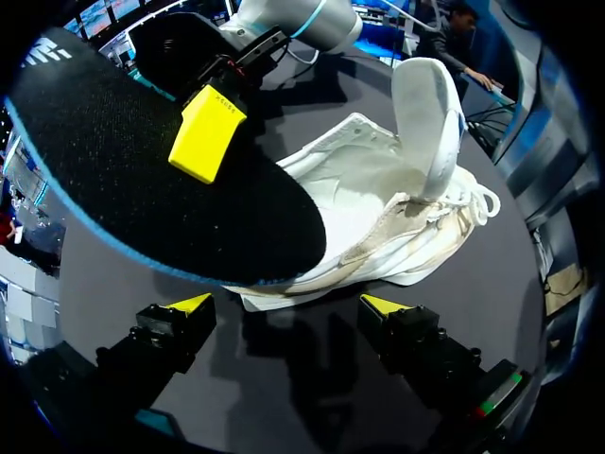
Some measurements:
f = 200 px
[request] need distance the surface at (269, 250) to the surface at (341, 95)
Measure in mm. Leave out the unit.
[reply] 356
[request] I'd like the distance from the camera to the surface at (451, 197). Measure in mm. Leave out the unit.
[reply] 101
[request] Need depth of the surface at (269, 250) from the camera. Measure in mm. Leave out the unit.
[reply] 82
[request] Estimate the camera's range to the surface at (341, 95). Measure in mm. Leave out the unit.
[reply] 310
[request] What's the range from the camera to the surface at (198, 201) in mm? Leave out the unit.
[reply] 63
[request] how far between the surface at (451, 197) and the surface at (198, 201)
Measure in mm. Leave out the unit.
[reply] 142
